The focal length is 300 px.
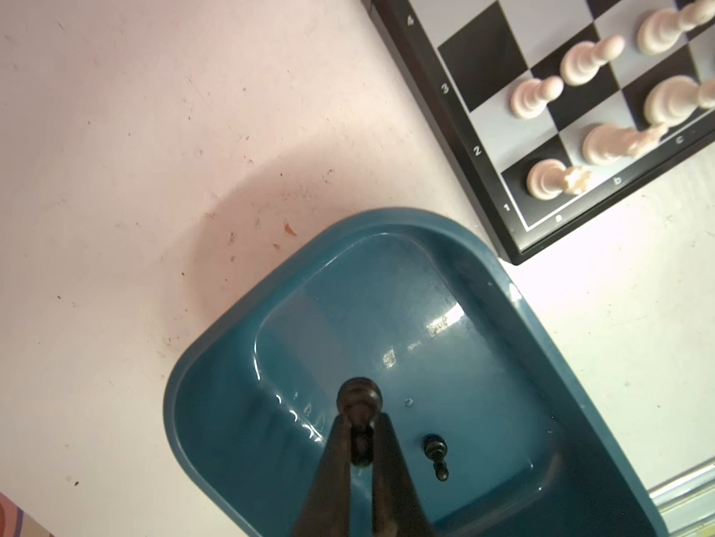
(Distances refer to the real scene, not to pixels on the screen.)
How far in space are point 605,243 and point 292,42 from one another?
0.20m

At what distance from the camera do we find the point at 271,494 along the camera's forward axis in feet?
0.55

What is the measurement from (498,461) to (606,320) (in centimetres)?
11.5

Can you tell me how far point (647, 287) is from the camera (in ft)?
0.60

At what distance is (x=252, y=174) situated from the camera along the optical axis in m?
0.17

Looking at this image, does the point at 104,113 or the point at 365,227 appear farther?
the point at 104,113

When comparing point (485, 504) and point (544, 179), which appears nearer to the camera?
point (544, 179)

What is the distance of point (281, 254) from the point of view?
18.1cm

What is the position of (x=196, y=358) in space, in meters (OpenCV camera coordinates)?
(-0.067, 0.035, 0.124)

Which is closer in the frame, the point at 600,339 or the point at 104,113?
the point at 104,113

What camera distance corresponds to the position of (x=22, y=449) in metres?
0.22

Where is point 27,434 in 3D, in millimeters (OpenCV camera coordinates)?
(-241, 113, 218)

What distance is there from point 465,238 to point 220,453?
0.503ft

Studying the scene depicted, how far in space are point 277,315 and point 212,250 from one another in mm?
54

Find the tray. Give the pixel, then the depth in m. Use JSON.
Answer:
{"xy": [204, 372], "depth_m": 0.139}

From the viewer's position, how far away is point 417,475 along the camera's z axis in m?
0.22

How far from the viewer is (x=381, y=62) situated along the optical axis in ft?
0.50

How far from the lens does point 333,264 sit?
178mm
